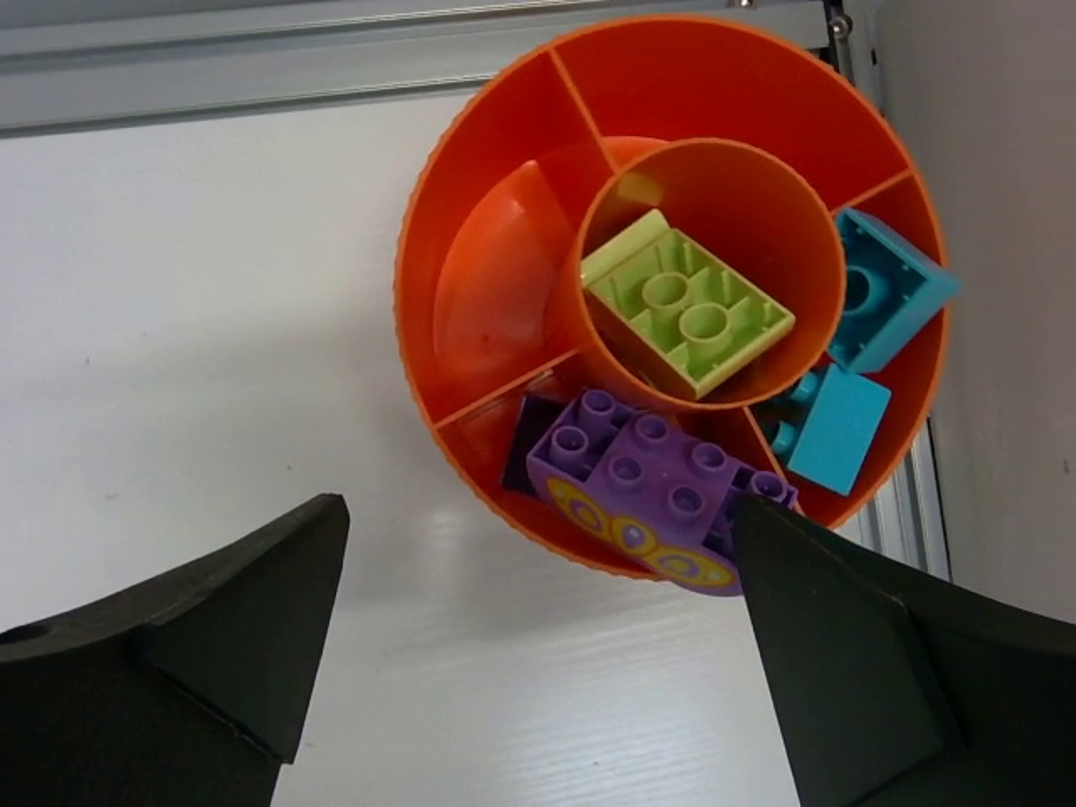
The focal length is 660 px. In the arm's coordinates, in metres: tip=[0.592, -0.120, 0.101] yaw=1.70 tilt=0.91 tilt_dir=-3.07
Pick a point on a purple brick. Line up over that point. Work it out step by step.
Purple brick: at (656, 488)
Where the gripper would land: (531, 498)
Offset right in the image: about 0.027 m
Offset up in the image: about 0.004 m
Image right, in the arm's axes = (cos(yaw), sin(yaw)) = (cos(1.70), sin(1.70)) = (-0.129, 0.992)
Image up, in the arm's axes = (-sin(yaw), cos(yaw)) = (-0.992, -0.129)
Move = offset right * image right + offset up * image up = 0.027 * (-0.129, 0.992) + 0.004 * (-0.992, -0.129) = (-0.007, 0.026) m
Target = tip + move = (0.592, -0.120) + (-0.007, 0.026) = (0.585, -0.094) m
Distance to move = sqrt((-0.007)^2 + 0.026^2) = 0.027 m
Lined up before moving (within 0.02 m)? 0.027 >= 0.02, so no
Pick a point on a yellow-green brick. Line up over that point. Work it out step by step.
Yellow-green brick: at (685, 310)
Where the gripper would land: (531, 498)
Offset right in the image: about 0.041 m
Offset up in the image: about 0.050 m
Image right, in the arm's axes = (cos(yaw), sin(yaw)) = (cos(1.70), sin(1.70)) = (-0.129, 0.992)
Image up, in the arm's axes = (-sin(yaw), cos(yaw)) = (-0.992, -0.129)
Move = offset right * image right + offset up * image up = 0.041 * (-0.129, 0.992) + 0.050 * (-0.992, -0.129) = (-0.055, 0.034) m
Target = tip + move = (0.592, -0.120) + (-0.055, 0.034) = (0.537, -0.086) m
Distance to move = sqrt((-0.055)^2 + 0.034^2) = 0.065 m
Lined up before moving (within 0.02 m)? 0.065 >= 0.02, so no
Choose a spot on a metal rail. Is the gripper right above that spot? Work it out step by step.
Metal rail: at (254, 76)
Where the gripper would land: (531, 498)
Offset right in the image: about -0.107 m
Offset up in the image: about 0.164 m
Image right, in the arm's axes = (cos(yaw), sin(yaw)) = (cos(1.70), sin(1.70)) = (-0.129, 0.992)
Image up, in the arm's axes = (-sin(yaw), cos(yaw)) = (-0.992, -0.129)
Move = offset right * image right + offset up * image up = -0.107 * (-0.129, 0.992) + 0.164 * (-0.992, -0.129) = (-0.149, -0.127) m
Target = tip + move = (0.592, -0.120) + (-0.149, -0.127) = (0.443, -0.247) m
Distance to move = sqrt((-0.149)^2 + (-0.127)^2) = 0.196 m
Lined up (within 0.02 m)? 0.196 >= 0.02, so no
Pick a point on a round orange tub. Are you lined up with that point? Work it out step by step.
Round orange tub: at (419, 254)
Where the gripper would land: (531, 498)
Offset right in the image: about -0.031 m
Offset up in the image: about 0.069 m
Image right, in the arm's axes = (cos(yaw), sin(yaw)) = (cos(1.70), sin(1.70)) = (-0.129, 0.992)
Image up, in the arm's axes = (-sin(yaw), cos(yaw)) = (-0.992, -0.129)
Move = offset right * image right + offset up * image up = -0.031 * (-0.129, 0.992) + 0.069 * (-0.992, -0.129) = (-0.064, -0.040) m
Target = tip + move = (0.592, -0.120) + (-0.064, -0.040) = (0.528, -0.160) m
Distance to move = sqrt((-0.064)^2 + (-0.040)^2) = 0.075 m
Lined up (within 0.02 m)? 0.075 >= 0.02, so no
